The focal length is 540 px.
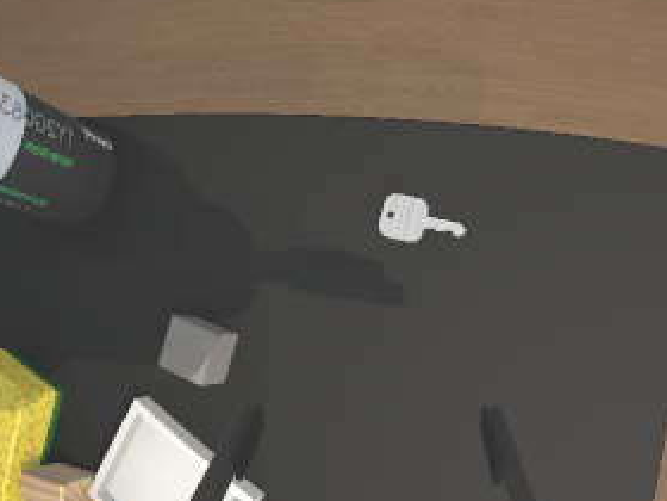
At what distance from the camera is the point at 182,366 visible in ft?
0.896

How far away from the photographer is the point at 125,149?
34.2cm

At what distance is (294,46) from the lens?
138.7 centimetres

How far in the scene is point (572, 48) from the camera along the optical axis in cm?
118.4

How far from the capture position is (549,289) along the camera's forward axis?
10.11 inches

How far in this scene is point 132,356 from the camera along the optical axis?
0.316 m

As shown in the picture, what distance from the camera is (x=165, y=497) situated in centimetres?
29.3
